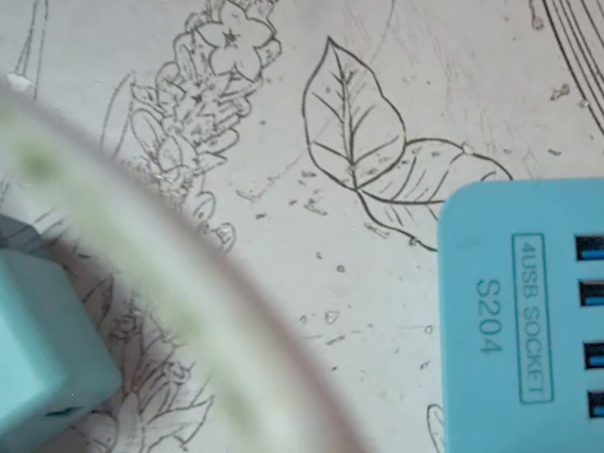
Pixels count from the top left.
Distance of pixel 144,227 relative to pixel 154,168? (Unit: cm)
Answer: roughly 1.5 cm
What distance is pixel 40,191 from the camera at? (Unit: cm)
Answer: roughly 19.2 cm
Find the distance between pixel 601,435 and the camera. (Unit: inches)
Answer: roughly 4.5 in
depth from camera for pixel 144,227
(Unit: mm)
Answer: roughly 181 mm
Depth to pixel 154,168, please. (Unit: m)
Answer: roughly 0.186 m
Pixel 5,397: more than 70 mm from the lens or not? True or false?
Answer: true
